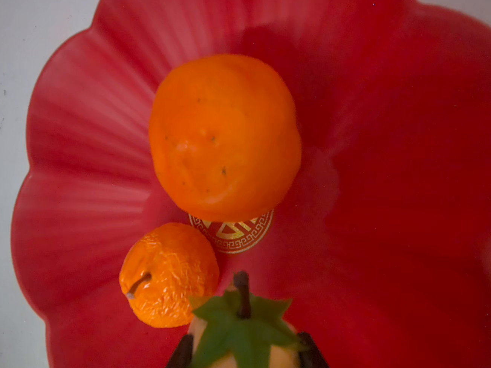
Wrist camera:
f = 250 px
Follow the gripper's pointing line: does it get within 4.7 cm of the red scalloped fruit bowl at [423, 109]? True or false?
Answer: false
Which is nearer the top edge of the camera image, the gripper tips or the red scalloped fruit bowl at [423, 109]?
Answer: the red scalloped fruit bowl at [423, 109]
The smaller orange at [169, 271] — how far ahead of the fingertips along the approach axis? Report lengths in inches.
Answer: 1.8 in
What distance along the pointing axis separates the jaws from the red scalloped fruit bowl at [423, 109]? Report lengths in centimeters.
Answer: 4.4 cm
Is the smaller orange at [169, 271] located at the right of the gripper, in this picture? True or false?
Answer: false
